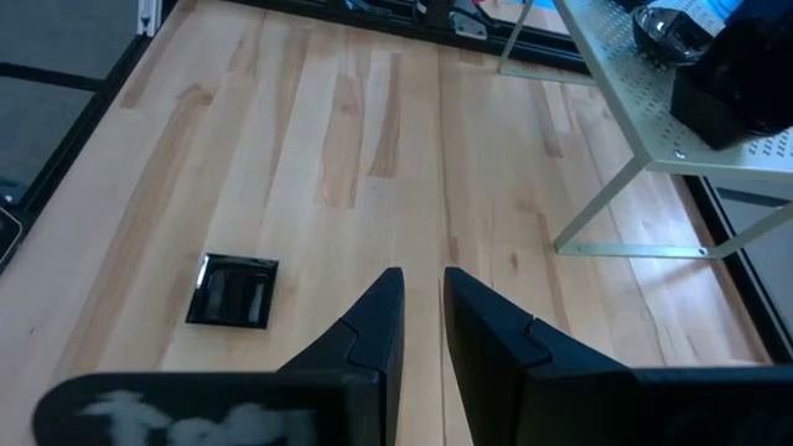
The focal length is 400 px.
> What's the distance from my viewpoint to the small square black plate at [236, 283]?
~34.1 cm
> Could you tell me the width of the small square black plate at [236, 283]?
~6.2 cm
